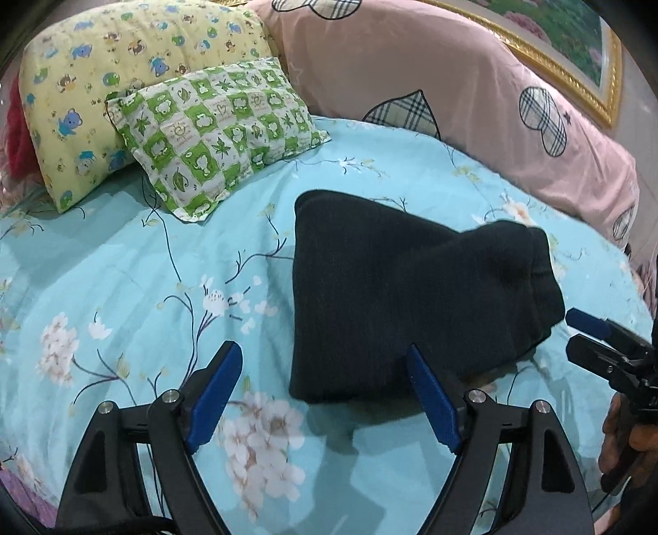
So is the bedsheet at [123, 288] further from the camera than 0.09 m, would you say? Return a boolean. True
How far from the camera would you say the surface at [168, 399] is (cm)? Approximately 6.5 cm
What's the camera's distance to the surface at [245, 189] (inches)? Approximately 12.2 in
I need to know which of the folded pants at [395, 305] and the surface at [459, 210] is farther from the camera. The surface at [459, 210]
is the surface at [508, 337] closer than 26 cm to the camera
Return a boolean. True
